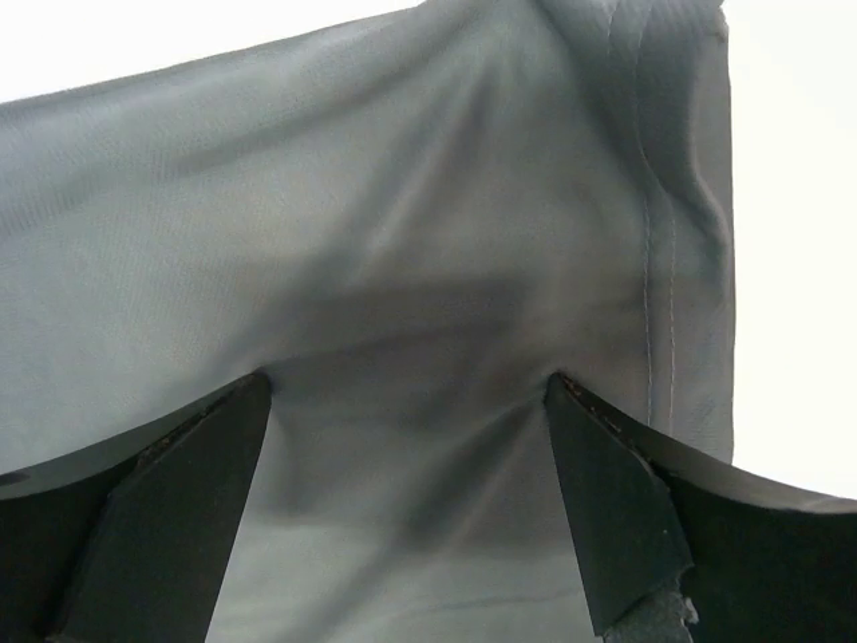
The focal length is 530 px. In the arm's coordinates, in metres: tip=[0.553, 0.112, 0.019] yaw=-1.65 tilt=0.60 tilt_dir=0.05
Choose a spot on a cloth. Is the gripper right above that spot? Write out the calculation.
Cloth: pixel (401, 201)
Where the gripper would land: (406, 387)
Gap right in the image ≈ -0.001 m
Gap up in the image ≈ 0.052 m
Image right, in the arm's axes = (cos(yaw), sin(yaw)) = (cos(-1.65), sin(-1.65)) = (-0.079, -0.997)
Image up, in the arm's axes = (-sin(yaw), cos(yaw)) = (0.997, -0.079)
Move = gap right · image right + gap up · image up = -0.001 · (-0.079, -0.997) + 0.052 · (0.997, -0.079) = (0.052, -0.003) m
Target = tip + move = (0.553, 0.112) + (0.052, -0.003) = (0.605, 0.109) m
Length of the move = √(0.052² + (-0.003)²) = 0.052 m
Lined up (within 0.02 m)? 0.052 ≥ 0.02, so no
